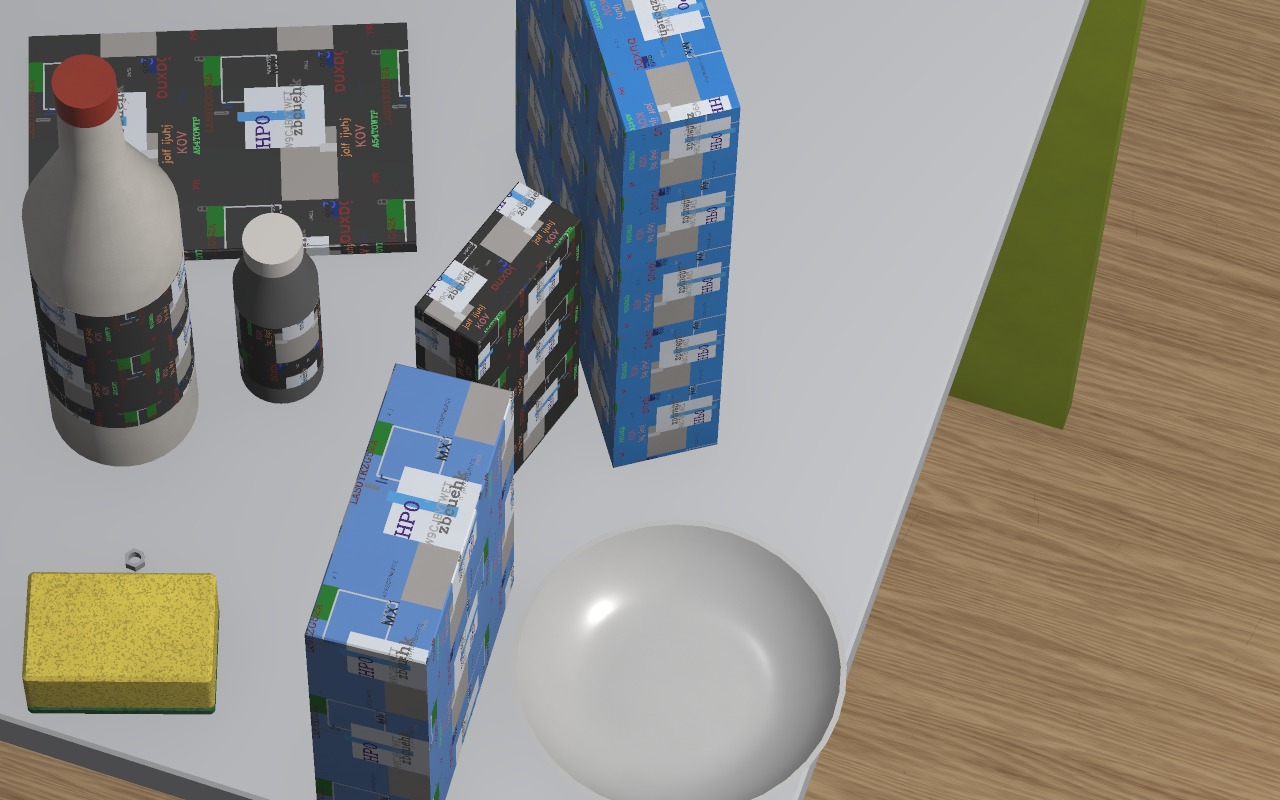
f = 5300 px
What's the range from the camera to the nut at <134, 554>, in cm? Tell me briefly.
Roughly 268 cm.

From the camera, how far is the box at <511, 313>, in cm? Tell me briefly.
About 257 cm.

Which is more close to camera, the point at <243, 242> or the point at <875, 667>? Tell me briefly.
I'd say the point at <243, 242>.

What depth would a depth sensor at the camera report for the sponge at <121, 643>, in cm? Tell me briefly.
Its depth is about 261 cm.

